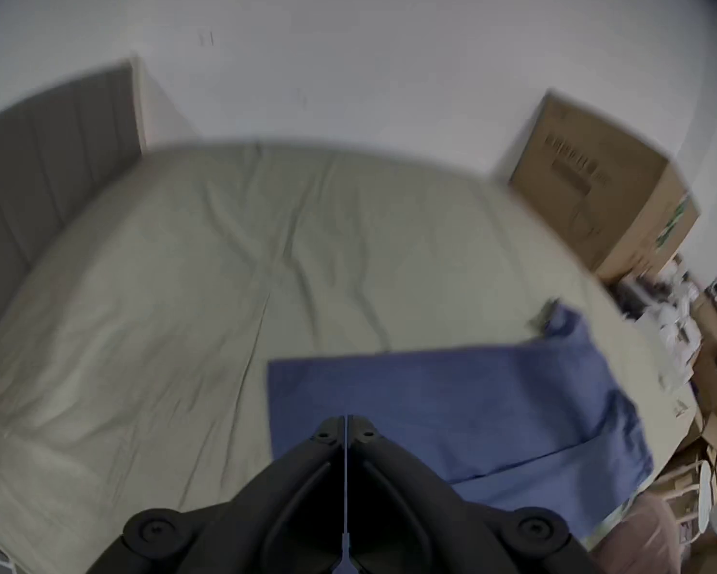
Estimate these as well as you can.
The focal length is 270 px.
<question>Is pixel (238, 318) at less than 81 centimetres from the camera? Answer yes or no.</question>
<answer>Yes</answer>
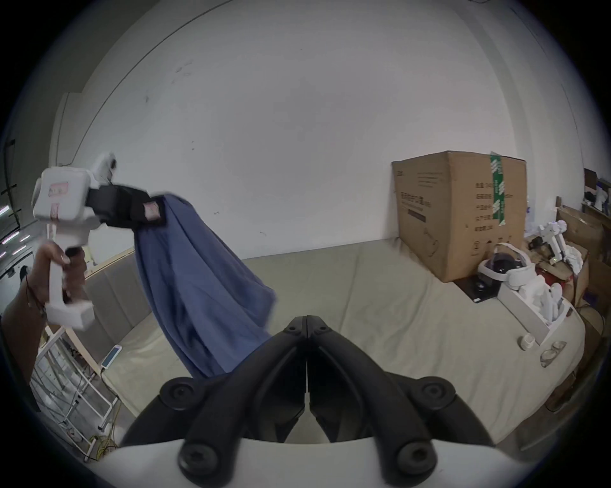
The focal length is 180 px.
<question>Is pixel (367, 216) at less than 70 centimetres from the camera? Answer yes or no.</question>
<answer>No</answer>
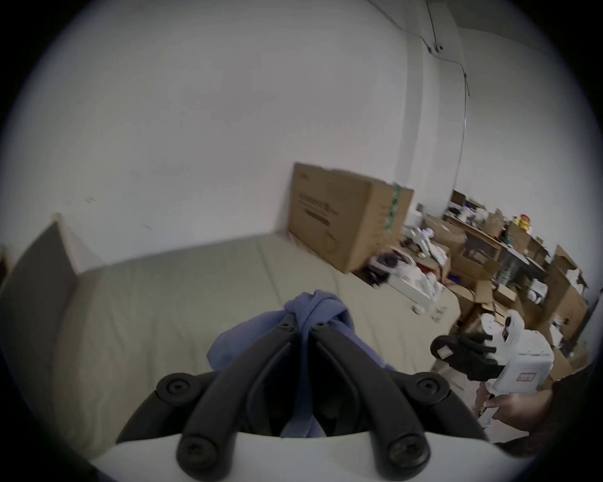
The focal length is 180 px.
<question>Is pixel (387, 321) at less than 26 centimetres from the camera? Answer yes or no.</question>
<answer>No</answer>
